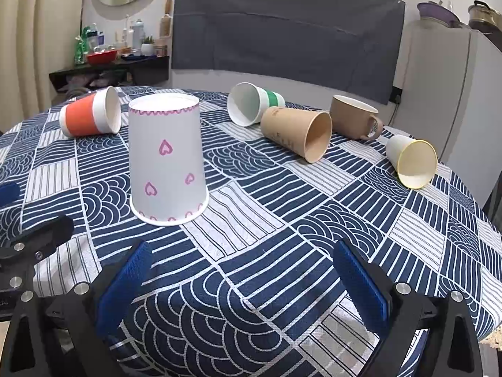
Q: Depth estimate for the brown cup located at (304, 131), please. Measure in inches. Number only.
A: 10.1
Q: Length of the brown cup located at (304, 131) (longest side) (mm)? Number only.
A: 99
